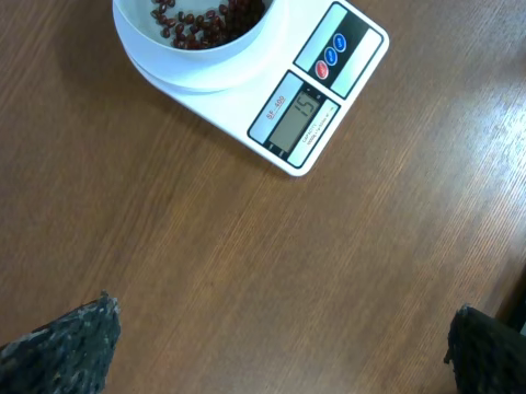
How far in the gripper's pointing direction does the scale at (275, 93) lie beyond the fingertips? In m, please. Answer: Roughly 0.241 m.
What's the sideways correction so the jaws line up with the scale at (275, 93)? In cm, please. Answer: About 1.2 cm to the left, I think.
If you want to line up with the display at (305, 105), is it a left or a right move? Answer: Right, I think.
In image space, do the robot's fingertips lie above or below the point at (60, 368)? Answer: The robot's fingertips appear above the point at (60, 368) in the camera image.
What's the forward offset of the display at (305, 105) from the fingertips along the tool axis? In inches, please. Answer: Estimated 9.5 in.
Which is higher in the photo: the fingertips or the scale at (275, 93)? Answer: The scale at (275, 93) is higher in the photo.
